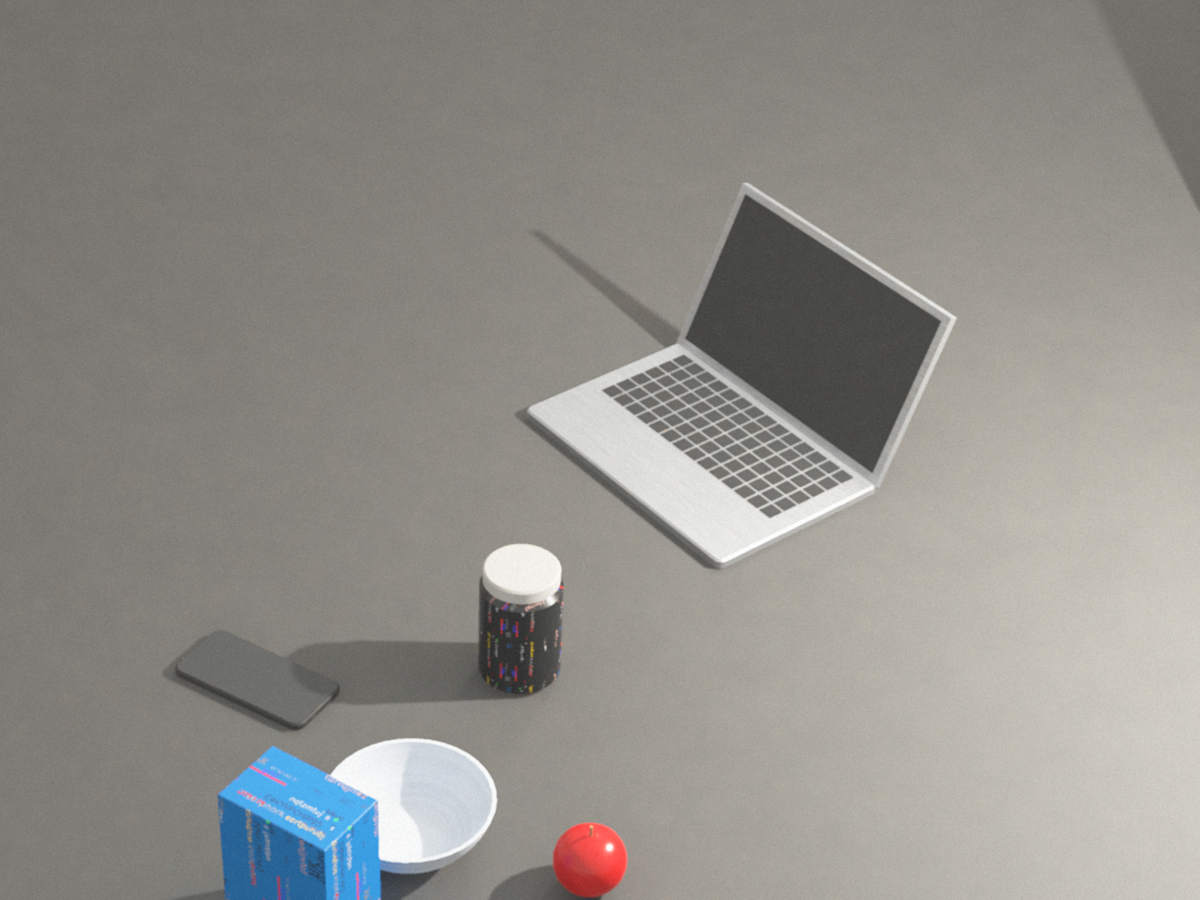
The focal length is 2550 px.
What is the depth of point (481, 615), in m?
2.245
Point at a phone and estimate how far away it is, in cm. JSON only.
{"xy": [257, 679], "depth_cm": 226.9}
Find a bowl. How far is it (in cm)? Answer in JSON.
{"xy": [422, 801], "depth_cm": 215.7}
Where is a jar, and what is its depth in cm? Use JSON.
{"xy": [520, 619], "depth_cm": 221.8}
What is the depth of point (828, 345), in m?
2.567
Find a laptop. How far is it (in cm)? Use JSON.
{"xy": [761, 390], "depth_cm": 262.8}
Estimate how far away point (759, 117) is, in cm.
313.3
